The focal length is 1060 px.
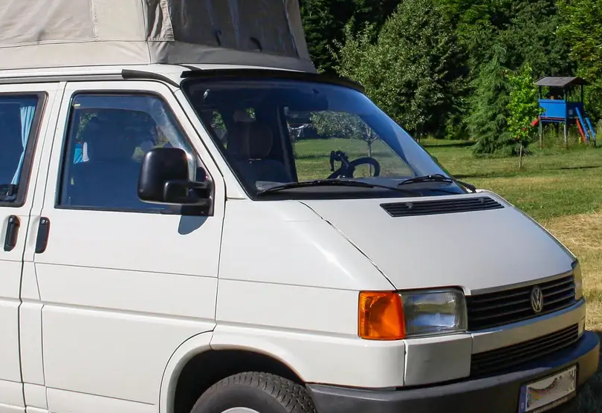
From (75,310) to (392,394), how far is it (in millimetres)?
1728

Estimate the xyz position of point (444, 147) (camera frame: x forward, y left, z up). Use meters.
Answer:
(58.08, -7.88, 3.26)

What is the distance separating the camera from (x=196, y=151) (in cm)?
504

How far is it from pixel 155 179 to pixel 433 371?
1.49 meters

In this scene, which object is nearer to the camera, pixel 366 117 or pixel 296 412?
pixel 296 412

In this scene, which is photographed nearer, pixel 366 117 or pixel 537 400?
pixel 537 400

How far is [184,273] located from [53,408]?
111 centimetres

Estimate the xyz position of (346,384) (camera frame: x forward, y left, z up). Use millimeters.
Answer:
(4423, -189, -732)

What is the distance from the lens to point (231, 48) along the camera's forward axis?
640 cm

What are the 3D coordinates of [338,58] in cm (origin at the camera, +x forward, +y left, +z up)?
(4531, -162, 640)

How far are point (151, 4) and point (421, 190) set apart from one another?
1.90 meters

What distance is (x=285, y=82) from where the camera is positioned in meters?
5.78

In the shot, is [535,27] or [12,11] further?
[535,27]

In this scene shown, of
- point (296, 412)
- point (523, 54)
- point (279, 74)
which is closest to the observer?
point (296, 412)

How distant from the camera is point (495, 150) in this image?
45.2 meters

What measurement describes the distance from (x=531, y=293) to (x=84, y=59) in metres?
2.87

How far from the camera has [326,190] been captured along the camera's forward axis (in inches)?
196

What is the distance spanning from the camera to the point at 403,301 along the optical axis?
4.41m

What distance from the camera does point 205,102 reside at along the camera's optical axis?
17.2ft

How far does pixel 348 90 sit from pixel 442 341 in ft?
7.11

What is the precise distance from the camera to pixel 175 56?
593cm

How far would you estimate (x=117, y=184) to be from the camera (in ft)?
17.2

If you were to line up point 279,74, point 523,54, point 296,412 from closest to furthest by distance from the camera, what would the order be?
point 296,412 → point 279,74 → point 523,54
